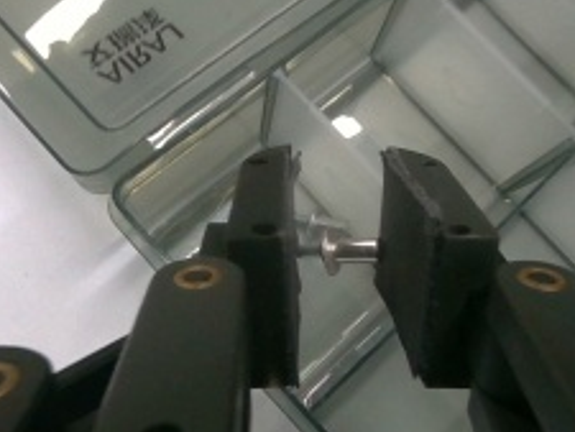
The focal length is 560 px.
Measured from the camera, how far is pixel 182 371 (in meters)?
0.062

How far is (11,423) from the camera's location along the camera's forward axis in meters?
0.056

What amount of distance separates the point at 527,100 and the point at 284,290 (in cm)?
9.5

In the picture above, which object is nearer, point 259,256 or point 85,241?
point 259,256

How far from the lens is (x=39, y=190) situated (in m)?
0.163

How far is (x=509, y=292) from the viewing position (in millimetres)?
76

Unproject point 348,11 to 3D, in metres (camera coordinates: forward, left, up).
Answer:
(0.150, -0.016, 0.054)

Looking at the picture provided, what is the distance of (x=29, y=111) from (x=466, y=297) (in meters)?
0.123

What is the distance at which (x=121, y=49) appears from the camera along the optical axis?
15.8cm

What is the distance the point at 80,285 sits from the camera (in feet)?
0.512

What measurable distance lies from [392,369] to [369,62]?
9.8 cm

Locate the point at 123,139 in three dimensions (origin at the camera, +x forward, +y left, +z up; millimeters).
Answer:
(148, 42, 20)

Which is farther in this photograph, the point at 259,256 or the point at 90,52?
the point at 90,52

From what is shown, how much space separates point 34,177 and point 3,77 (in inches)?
1.10

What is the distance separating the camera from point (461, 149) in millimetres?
179

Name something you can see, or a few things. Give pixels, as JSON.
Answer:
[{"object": "small metal screw", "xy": [336, 249]}]

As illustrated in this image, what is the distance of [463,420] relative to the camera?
15.5 cm

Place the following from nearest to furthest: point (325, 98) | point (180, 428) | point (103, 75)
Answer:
point (180, 428) < point (103, 75) < point (325, 98)
